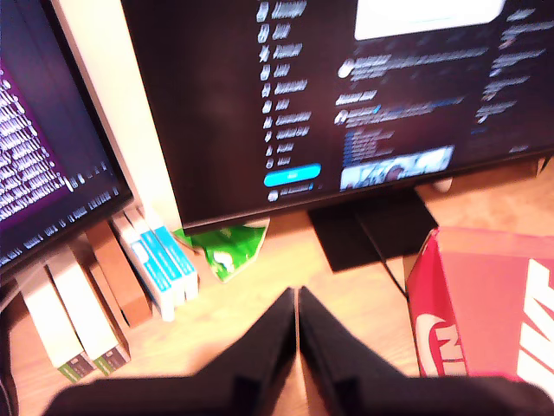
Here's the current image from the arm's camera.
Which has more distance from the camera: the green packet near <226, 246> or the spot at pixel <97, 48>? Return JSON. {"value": "green packet near <226, 246>"}
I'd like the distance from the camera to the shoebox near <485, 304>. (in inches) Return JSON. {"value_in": 15.4}
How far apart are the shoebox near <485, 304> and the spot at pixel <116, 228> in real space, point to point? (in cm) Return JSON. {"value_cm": 46.0}
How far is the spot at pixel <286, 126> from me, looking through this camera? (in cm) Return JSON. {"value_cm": 38.9}
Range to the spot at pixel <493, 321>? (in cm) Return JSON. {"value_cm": 37.9}
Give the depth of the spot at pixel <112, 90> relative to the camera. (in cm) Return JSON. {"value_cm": 40.1}
